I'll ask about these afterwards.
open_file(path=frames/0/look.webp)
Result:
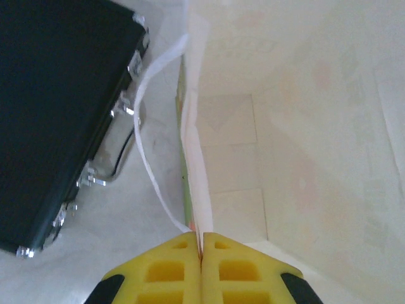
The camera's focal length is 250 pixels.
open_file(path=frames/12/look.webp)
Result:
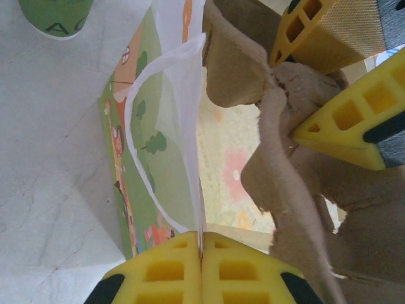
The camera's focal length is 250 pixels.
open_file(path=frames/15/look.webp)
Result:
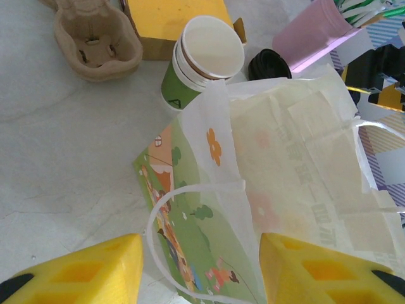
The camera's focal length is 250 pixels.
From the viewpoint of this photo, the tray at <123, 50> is 0.373 meters away.
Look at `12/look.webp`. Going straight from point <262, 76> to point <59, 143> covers 0.262 meters.
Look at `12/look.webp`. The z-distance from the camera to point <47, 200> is 0.274 meters.
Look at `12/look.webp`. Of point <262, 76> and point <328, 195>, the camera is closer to point <262, 76>.
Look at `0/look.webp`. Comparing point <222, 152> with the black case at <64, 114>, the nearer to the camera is the black case at <64, 114>.
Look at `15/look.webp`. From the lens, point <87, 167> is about 0.349 meters away.
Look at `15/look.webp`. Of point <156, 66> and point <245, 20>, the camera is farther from point <245, 20>.
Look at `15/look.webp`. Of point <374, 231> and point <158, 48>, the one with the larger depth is point <158, 48>.
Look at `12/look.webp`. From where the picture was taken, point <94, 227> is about 0.295 meters away.
